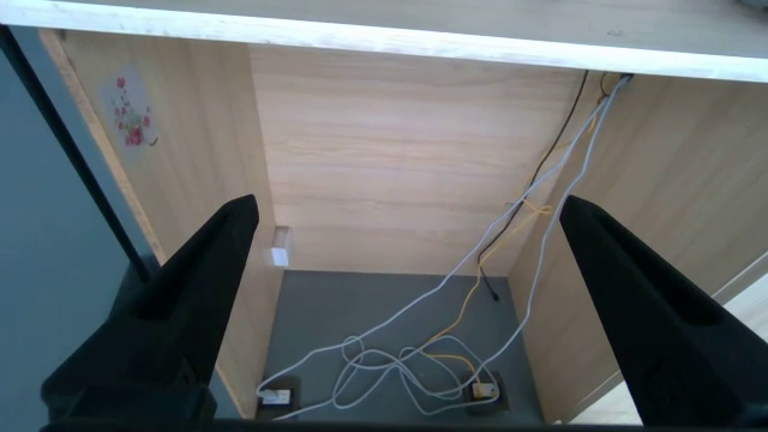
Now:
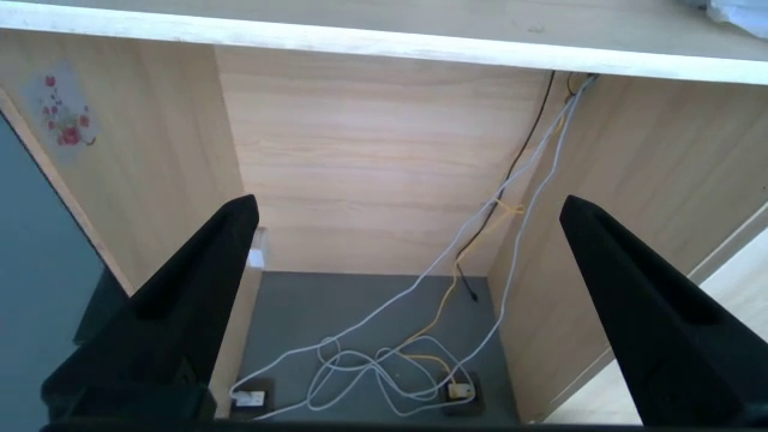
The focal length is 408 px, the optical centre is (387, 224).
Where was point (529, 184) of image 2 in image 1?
[556, 184]
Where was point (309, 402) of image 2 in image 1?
[334, 401]
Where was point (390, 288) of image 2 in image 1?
[414, 288]
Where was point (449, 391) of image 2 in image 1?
[473, 391]
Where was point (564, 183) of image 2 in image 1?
[594, 184]
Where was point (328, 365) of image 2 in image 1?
[352, 364]
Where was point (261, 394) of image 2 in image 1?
[286, 392]
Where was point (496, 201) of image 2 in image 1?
[523, 201]
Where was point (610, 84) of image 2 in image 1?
[646, 85]
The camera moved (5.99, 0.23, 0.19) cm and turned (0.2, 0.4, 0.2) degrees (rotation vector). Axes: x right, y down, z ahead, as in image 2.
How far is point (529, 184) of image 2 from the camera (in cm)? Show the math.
Match in image 1: (556, 184)
Lens distortion: small
With the camera's turn undone = (556, 184) rotated by (-0.2, -0.4, -0.2) degrees = (552, 185)
Disparity in x = 552 - 529 = 23 px
Pixels from centre = 552 - 387 = 165 px
Depth = (focal length × move right - pixels from centre × move ahead) / disparity = (408 × 5.99 - 165 × 0.19) / 23 = (2443.92 - 31.35) / 23 = 2412.57 / 23 = 104.9 cm
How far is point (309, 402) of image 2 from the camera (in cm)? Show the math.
Match in image 1: (334, 401)
Lens distortion: small
With the camera's turn undone = (334, 401) rotated by (-0.2, -0.4, -0.2) degrees = (332, 403)
Disparity in x = 332 - 309 = 23 px
Pixels from centre = 332 - 387 = -55 px
Depth = (focal length × move right - pixels from centre × move ahead) / disparity = (408 × 5.99 - (-55) × 0.19) / 23 = (2443.92 - (-10.45)) / 23 = 2454.37 / 23 = 106.7 cm
